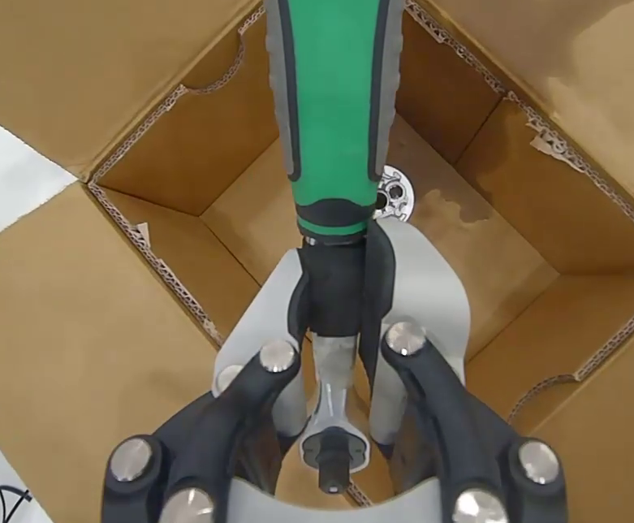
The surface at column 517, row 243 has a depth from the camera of 356 millimeters.
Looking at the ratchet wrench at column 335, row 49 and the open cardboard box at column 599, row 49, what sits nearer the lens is the ratchet wrench.
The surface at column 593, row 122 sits 197 millimeters from the camera.
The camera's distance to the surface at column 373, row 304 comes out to 102 millimeters.
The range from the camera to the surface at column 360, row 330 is 118 millimeters.
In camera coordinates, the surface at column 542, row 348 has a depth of 271 millimeters.
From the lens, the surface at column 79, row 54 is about 221 millimeters away.
